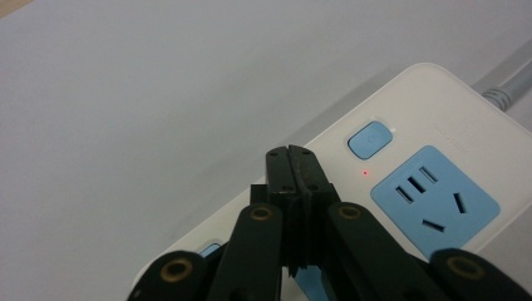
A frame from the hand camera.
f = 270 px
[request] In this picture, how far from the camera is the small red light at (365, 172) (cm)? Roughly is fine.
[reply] 11
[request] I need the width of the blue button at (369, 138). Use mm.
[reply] 11
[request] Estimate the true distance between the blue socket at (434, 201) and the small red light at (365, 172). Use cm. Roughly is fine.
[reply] 3
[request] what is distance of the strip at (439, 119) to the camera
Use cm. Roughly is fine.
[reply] 12
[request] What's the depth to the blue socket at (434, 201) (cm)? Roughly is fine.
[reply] 11
